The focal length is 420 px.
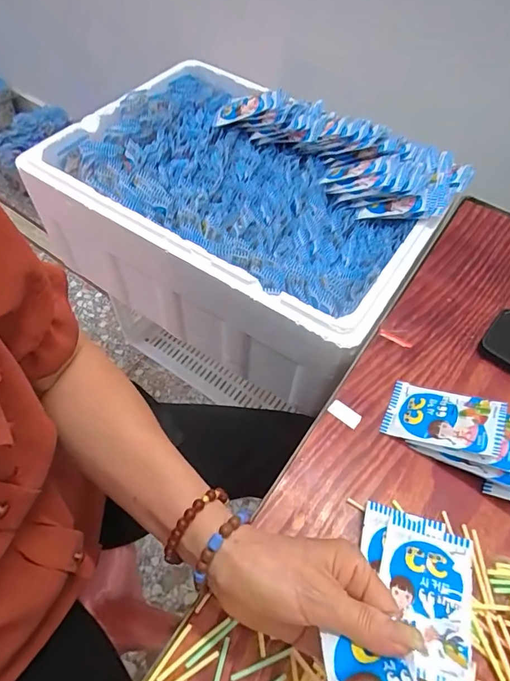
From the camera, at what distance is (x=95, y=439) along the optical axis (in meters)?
0.321

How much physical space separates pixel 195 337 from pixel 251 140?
358 millimetres

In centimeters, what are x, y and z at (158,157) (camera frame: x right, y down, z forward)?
(-16.1, -30.5, 70.3)

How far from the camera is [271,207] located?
2.133 feet

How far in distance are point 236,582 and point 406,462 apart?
21.9cm

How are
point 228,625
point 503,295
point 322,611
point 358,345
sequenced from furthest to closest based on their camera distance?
point 503,295 > point 358,345 > point 228,625 > point 322,611

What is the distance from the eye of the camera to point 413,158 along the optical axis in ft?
2.017

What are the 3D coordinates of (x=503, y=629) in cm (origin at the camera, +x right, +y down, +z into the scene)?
(19.4, 22.5, 33.3)

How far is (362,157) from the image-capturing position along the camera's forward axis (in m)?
0.669

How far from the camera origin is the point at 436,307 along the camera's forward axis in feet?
1.722

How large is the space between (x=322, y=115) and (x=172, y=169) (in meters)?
0.261

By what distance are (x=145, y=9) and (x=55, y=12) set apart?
405 millimetres

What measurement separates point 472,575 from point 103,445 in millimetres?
315

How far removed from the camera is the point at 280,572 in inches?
10.08

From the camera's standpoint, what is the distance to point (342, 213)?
63.8 centimetres

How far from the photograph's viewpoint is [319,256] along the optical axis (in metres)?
0.604

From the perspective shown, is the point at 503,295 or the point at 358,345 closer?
the point at 358,345

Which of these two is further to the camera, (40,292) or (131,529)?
(131,529)

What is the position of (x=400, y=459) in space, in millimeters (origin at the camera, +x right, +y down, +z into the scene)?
(141, 115, 412)

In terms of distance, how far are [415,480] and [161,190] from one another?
1.656 feet

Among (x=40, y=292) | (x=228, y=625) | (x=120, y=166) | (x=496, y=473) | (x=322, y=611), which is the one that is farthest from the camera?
(x=120, y=166)

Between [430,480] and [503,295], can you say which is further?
[503,295]

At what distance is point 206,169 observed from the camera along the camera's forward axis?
69.5 cm
